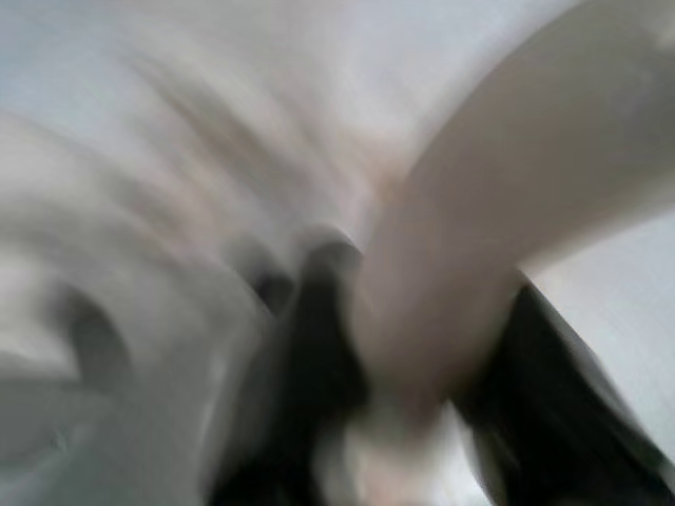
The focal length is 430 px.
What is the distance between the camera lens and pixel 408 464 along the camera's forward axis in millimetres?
71

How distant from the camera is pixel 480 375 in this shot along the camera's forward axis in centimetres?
6.1
